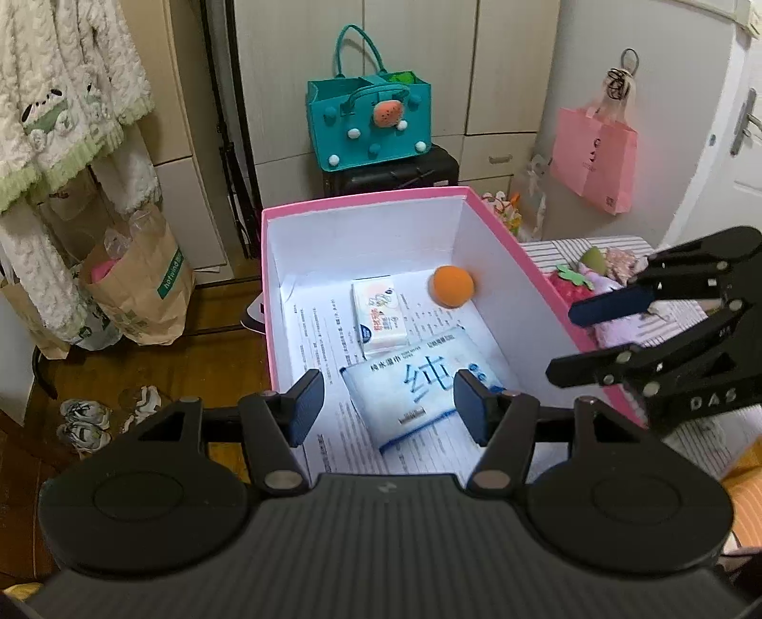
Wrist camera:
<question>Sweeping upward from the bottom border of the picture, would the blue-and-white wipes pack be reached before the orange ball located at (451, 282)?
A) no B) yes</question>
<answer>B</answer>
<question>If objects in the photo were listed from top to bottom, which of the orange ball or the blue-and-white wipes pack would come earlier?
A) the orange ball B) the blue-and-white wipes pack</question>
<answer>A</answer>
